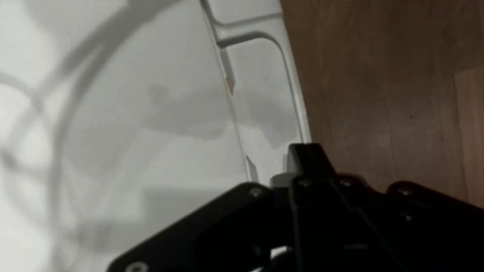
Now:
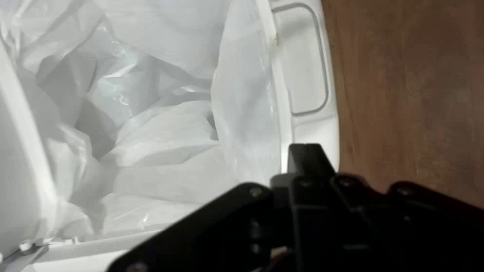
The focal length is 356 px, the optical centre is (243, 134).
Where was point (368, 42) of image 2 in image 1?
hidden
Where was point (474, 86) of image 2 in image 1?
[392, 131]
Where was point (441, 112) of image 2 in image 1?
[365, 158]
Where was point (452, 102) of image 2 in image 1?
[374, 147]
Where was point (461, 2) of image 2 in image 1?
[375, 50]
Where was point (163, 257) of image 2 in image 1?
on the gripper
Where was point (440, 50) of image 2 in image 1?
[360, 96]
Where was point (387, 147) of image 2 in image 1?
hidden
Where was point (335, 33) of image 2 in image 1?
hidden
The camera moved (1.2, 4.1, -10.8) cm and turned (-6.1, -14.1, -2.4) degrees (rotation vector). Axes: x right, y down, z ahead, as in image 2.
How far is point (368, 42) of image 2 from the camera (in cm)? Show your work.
Same point in image 1: hidden, so can't triangulate
Depth ≈ 86.3 cm
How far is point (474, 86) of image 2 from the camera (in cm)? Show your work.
Same point in image 1: (392, 131)
Lens distortion: small
Without the rotation = (392, 131) rotated by (6.1, 14.1, 2.4) degrees = (512, 99)
Disparity in x = 512 - 474 = 38 px
Pixels from centre = 512 - 243 = 269 px
Depth = (focal length · move right - pixels from centre · move ahead) / disparity = (356 · 1.2 - 269 · (-10.8)) / 38 = (427.2 - (-2905.2)) / 38 = 3332.4 / 38 = 87.7 cm
